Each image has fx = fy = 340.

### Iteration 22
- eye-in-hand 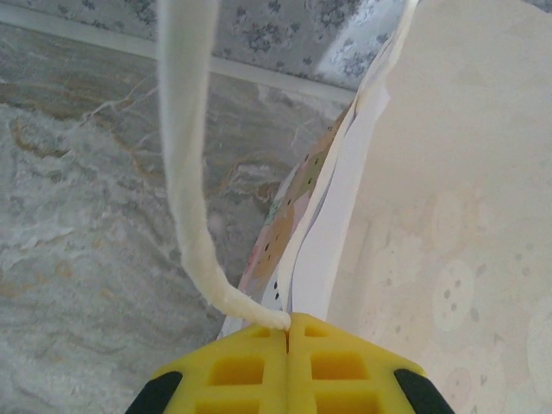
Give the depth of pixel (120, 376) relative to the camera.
0.296 m
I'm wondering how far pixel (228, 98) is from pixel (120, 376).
0.292 m
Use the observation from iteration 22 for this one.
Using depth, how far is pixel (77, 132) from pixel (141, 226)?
0.109 m
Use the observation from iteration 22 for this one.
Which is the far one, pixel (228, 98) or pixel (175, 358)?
pixel (228, 98)

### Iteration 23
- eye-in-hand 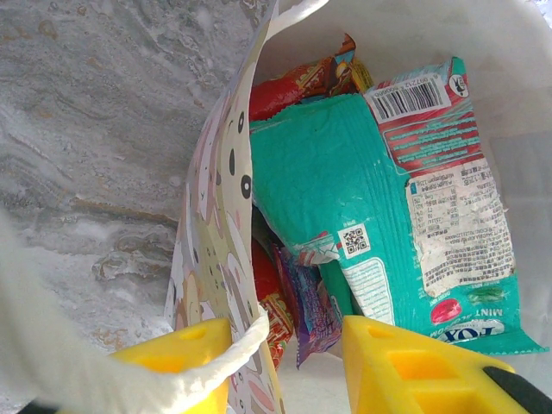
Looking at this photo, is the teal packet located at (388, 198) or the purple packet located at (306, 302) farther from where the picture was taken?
the purple packet
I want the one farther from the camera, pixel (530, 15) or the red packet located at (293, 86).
the red packet located at (293, 86)
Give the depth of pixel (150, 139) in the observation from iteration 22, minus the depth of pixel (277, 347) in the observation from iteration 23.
0.158 m
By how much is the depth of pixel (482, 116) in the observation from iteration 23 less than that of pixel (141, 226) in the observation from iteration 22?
0.136 m
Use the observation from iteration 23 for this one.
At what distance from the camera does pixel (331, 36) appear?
0.172 m
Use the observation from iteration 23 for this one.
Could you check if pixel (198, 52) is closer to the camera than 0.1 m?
nope
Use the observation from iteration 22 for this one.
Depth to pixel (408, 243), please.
0.315 m
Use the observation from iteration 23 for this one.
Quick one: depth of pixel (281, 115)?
0.169 m
